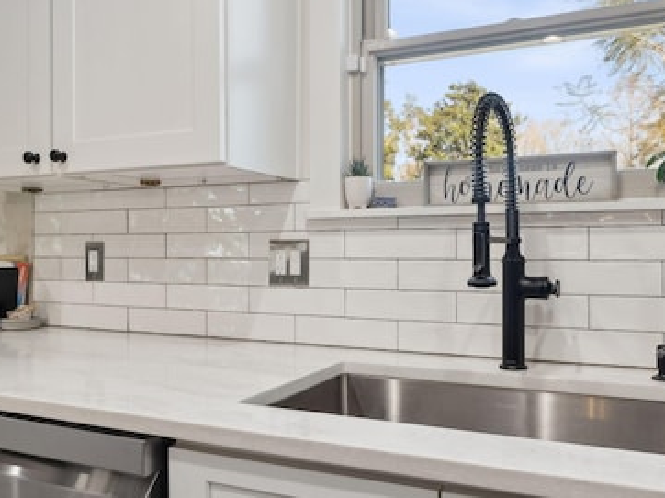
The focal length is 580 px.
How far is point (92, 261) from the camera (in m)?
1.989
